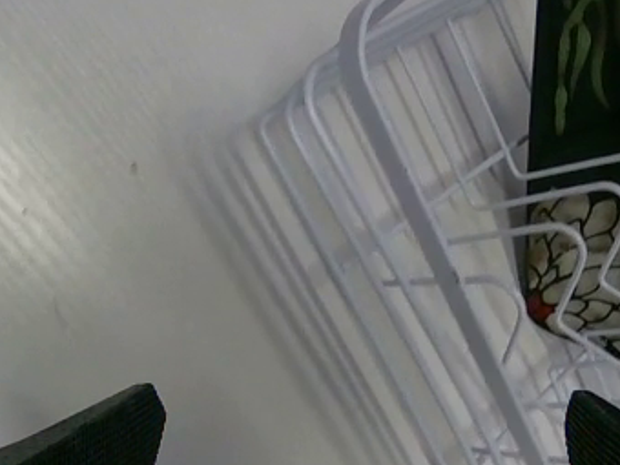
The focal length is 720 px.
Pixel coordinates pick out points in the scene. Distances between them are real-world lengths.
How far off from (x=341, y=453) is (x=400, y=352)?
0.05 m

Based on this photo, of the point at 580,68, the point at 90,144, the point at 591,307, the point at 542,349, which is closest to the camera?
the point at 90,144

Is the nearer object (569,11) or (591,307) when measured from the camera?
(569,11)

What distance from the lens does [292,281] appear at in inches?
11.26

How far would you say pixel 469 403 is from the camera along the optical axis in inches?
12.56

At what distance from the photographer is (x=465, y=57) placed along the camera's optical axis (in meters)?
0.33

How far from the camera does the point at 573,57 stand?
10.96 inches

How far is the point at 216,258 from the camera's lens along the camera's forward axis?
0.27 metres

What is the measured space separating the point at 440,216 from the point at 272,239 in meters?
0.08

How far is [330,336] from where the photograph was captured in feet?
0.96

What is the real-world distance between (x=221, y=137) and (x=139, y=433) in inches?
6.11

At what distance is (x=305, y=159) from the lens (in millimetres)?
289

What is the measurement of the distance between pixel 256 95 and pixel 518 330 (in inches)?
6.43

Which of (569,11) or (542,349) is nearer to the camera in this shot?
(569,11)

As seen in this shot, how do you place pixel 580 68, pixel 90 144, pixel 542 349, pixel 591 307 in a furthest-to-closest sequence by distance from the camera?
pixel 542 349, pixel 591 307, pixel 580 68, pixel 90 144

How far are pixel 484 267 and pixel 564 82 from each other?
0.09 meters

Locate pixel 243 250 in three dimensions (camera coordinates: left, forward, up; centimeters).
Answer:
(2.5, 27.7, -0.8)

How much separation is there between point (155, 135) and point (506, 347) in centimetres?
18.7

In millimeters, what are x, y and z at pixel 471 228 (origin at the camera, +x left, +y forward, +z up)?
(-75, 329, 2)

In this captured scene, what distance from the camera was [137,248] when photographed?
25.9cm

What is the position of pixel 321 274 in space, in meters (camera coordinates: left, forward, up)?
(-0.005, 0.292, -0.018)

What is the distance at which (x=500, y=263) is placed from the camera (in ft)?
1.10

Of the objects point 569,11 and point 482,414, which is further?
point 482,414
